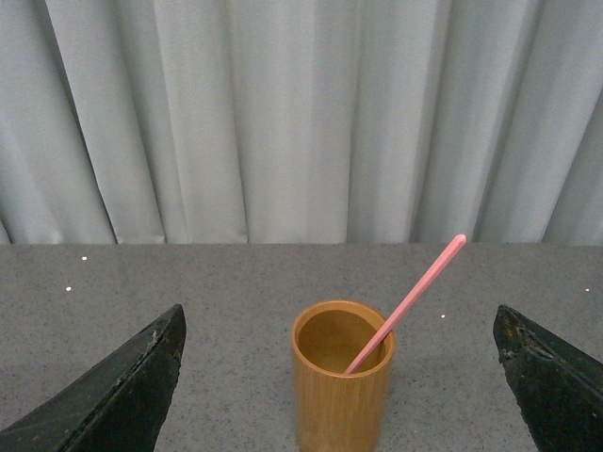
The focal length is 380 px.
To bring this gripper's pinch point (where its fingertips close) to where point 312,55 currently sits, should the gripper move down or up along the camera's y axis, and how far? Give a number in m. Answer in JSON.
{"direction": "up", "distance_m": 0.254}

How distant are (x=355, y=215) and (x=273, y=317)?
0.864ft

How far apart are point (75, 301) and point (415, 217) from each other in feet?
1.841

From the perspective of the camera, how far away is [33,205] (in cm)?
61.6

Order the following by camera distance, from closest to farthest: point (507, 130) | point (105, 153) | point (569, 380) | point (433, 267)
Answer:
point (569, 380)
point (433, 267)
point (105, 153)
point (507, 130)

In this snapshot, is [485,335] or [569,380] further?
[485,335]

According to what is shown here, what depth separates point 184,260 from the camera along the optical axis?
60.0 cm

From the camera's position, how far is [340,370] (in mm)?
364

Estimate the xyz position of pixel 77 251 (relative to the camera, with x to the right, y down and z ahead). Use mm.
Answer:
(-374, 35, 621)

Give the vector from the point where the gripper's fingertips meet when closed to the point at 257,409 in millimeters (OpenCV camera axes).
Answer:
(-53, 159, 280)

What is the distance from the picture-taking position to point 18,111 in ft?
1.719

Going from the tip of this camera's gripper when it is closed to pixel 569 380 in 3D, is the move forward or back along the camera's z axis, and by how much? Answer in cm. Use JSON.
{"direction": "back", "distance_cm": 2.6}

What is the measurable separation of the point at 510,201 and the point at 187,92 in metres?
0.562

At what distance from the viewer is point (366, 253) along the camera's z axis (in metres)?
0.617

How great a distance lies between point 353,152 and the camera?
0.624 m

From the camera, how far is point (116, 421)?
69mm

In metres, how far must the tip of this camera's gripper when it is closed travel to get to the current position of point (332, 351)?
0.272

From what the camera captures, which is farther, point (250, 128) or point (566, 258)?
point (566, 258)

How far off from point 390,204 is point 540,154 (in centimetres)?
24.5

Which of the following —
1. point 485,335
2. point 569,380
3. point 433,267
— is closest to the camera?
point 569,380

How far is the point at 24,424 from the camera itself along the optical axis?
0.061 metres

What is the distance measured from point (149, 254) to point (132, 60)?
292 millimetres

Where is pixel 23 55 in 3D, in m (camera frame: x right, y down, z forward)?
(-0.366, -0.231, 0.489)

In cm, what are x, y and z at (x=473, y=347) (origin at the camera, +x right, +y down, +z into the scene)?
(20.8, 14.1, 45.1)

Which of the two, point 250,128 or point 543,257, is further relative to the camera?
point 543,257

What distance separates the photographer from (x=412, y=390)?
0.400 meters

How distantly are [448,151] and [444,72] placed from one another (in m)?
0.123
